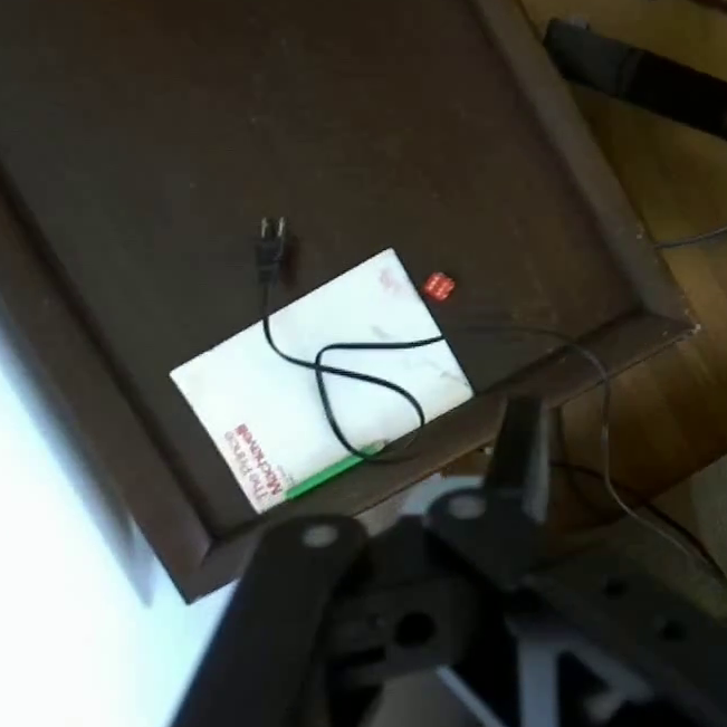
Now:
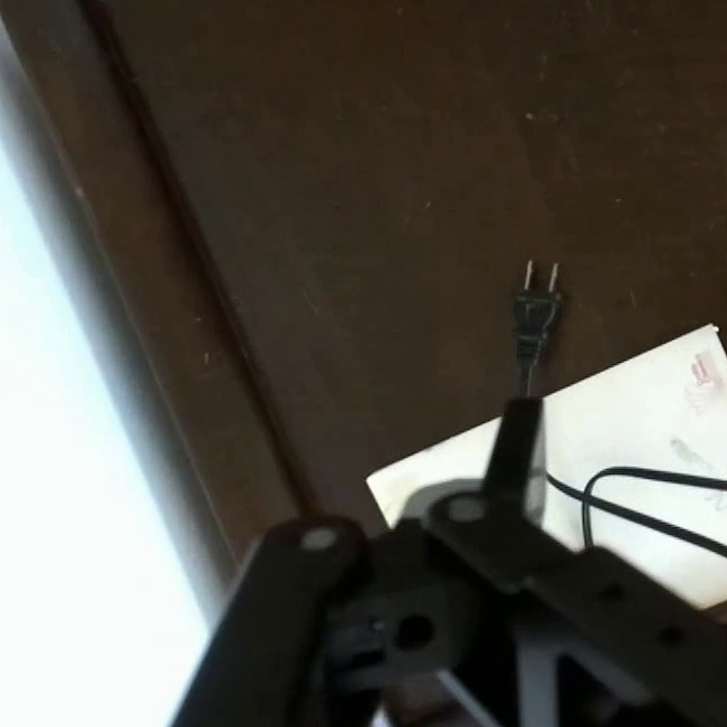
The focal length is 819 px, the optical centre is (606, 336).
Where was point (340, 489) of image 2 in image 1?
[154, 386]
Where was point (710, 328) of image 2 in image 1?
[390, 251]
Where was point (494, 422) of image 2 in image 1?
[253, 328]
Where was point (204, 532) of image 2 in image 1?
[60, 423]
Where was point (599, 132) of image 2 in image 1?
[302, 127]
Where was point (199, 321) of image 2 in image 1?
[38, 279]
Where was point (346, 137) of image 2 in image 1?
[129, 143]
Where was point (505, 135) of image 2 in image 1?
[239, 134]
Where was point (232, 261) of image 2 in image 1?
[59, 236]
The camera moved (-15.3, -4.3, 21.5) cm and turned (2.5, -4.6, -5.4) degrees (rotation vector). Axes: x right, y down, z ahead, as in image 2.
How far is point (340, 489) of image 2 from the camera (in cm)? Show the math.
Match in image 1: (154, 386)
Lens distortion: small
Corrected for the turn = (154, 386) rotated by (-2.5, 4.6, 5.4) degrees = (231, 381)
Disparity in x = 231 - 340 = -109 px
Pixels from centre = 231 - 606 = -375 px
Depth = (focal length * move right - pixels from centre * move ahead) / disparity = (819 * (-15.3) - (-375) * 21.5) / (-109) = (-12530.7 - (-8062.5)) / (-109) = -4468.2 / (-109) = 41.0 cm
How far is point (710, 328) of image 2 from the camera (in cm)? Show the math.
Match in image 1: (390, 251)
Lens distortion: small
Corrected for the turn = (390, 251) rotated by (-2.5, 4.6, 5.4) degrees = (467, 272)
Disparity in x = 467 - 710 = -243 px
Pixels from centre = 467 - 606 = -139 px
Depth = (focal length * move right - pixels from centre * move ahead) / disparity = (819 * (-15.3) - (-139) * 21.5) / (-243) = (-12530.7 - (-2988.5)) / (-243) = -9542.2 / (-243) = 39.3 cm
